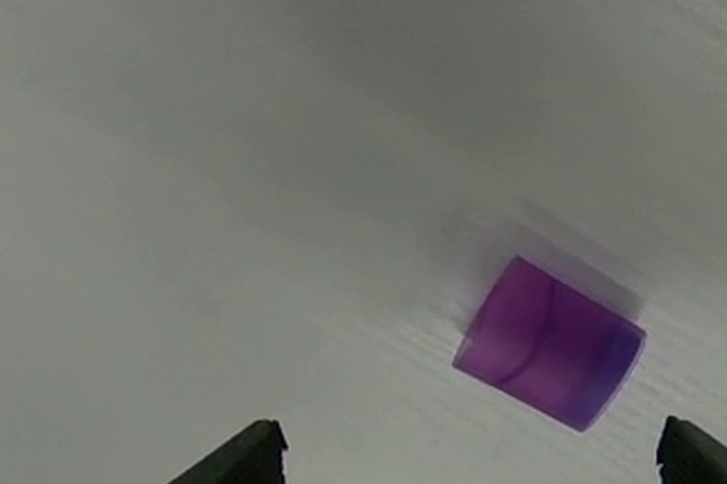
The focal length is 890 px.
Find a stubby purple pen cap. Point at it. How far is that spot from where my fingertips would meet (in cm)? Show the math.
Where the fingertips would meet: at (469, 443), depth: about 14.9 cm
Stubby purple pen cap: at (544, 344), depth: about 17.5 cm
Ahead = object depth - fingertip depth = 17.5 - 14.9 = 2.6 cm
Right of the fingertips: about 1.4 cm
Down from the fingertips: about -1.6 cm
Straight-line distance = sqrt(ahead^2 + right^2 + down^2) = sqrt(2.6^2 + 1.4^2 + (-1.6)^2) = 3.4 cm
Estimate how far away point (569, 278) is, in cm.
18.4
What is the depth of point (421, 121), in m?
0.17
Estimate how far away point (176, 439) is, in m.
0.21
